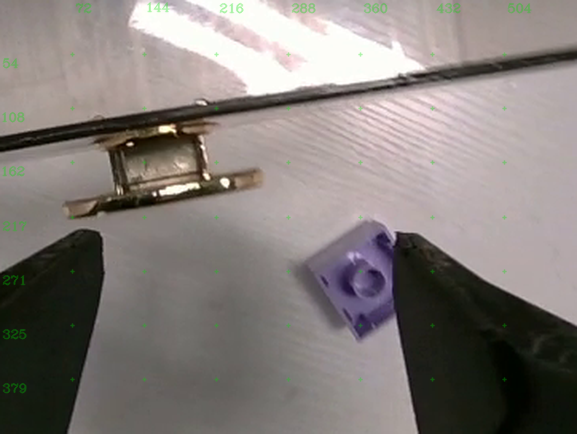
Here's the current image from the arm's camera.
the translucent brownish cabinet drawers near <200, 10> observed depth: 24 cm.
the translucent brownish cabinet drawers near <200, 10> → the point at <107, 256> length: 10 cm.
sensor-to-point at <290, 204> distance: 25 cm.
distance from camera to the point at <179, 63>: 24 cm.
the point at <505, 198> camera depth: 26 cm.
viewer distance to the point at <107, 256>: 24 cm.
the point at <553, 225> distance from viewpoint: 26 cm.
